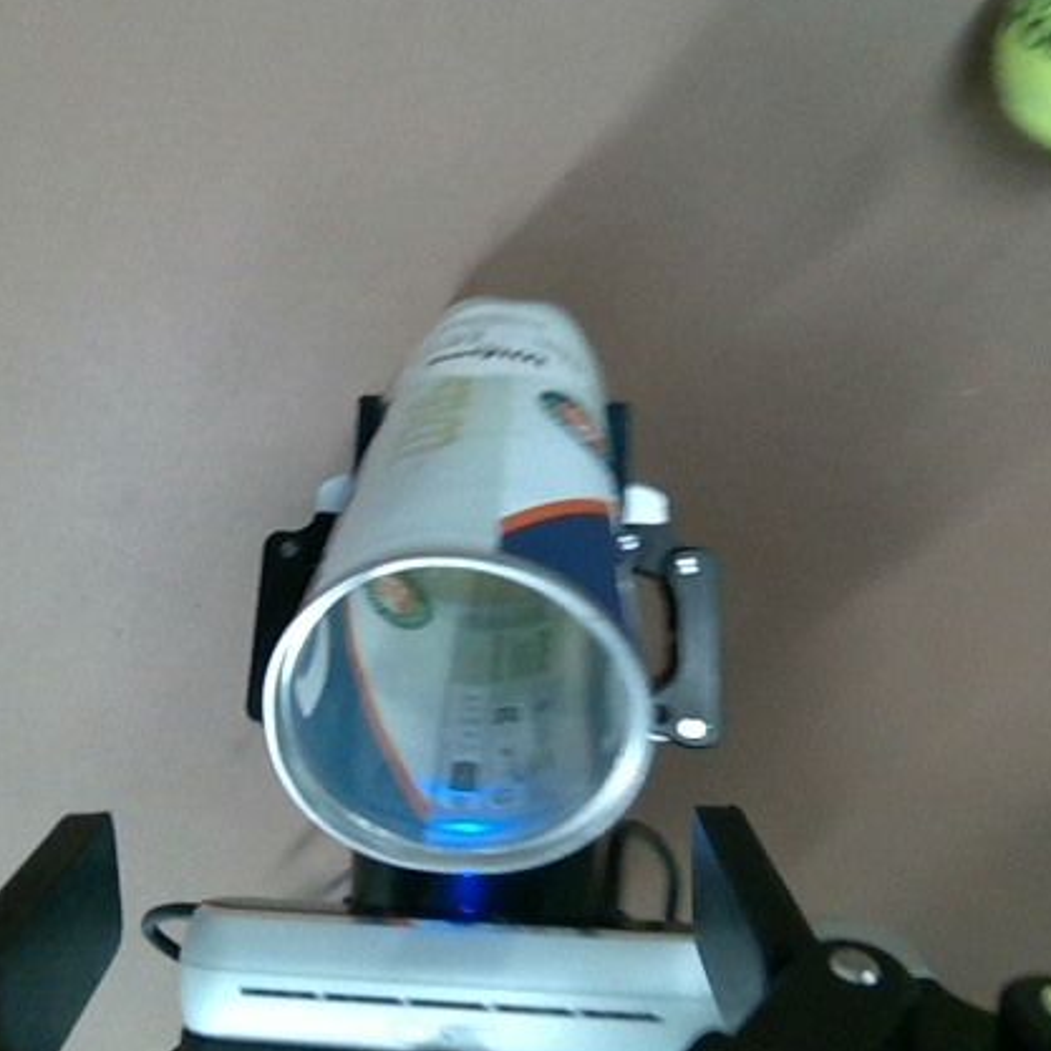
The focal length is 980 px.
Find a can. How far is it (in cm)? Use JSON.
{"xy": [454, 694], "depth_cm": 23.1}
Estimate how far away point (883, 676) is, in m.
0.425
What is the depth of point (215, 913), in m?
0.209
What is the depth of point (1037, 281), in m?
0.344
